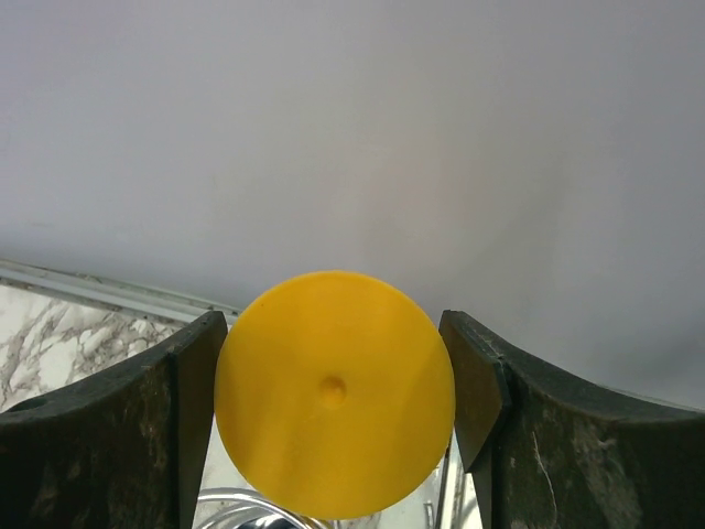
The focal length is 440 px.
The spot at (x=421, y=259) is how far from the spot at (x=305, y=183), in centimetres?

11.1 cm

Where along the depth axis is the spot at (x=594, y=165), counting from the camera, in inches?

8.9 in

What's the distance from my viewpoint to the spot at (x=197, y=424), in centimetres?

11.7 cm

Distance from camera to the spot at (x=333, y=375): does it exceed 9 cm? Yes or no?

yes

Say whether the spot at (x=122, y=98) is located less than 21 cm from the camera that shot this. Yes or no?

no

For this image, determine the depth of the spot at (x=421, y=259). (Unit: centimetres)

34.5 cm

